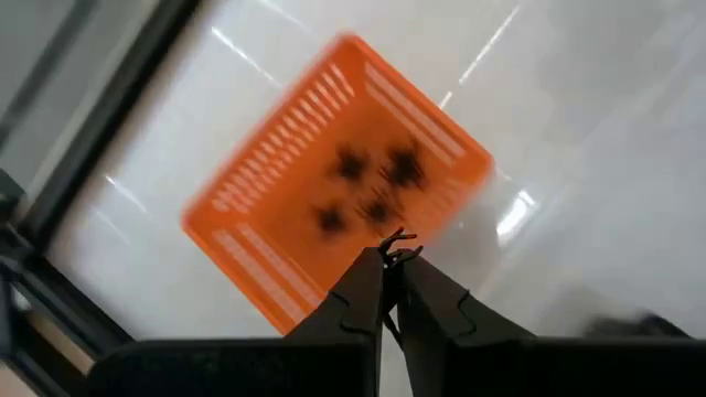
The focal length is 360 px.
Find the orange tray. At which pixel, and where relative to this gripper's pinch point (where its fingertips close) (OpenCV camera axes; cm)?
[265,259], offset (-7.2, 2.0, 13.5)

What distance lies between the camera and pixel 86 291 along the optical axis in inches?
11.57

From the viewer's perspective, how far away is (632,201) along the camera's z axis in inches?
8.94

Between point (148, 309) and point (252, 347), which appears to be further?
point (148, 309)

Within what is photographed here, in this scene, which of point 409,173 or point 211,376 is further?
point 409,173

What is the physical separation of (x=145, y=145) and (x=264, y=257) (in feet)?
0.461

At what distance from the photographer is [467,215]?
24.4 cm

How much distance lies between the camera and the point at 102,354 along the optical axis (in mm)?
278

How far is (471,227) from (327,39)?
16.9 cm

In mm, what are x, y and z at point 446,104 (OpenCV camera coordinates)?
(62, -68, 246)

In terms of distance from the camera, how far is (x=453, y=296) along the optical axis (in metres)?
0.074

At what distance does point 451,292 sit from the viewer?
7.6cm

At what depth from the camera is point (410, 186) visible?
0.799ft

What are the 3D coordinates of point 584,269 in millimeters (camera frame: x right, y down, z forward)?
(149, 44, 232)

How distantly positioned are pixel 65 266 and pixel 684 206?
1.509 ft

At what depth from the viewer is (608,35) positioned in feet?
0.751

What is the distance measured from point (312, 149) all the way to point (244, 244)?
3.18 inches

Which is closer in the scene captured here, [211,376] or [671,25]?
[211,376]

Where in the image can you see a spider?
(398,236)
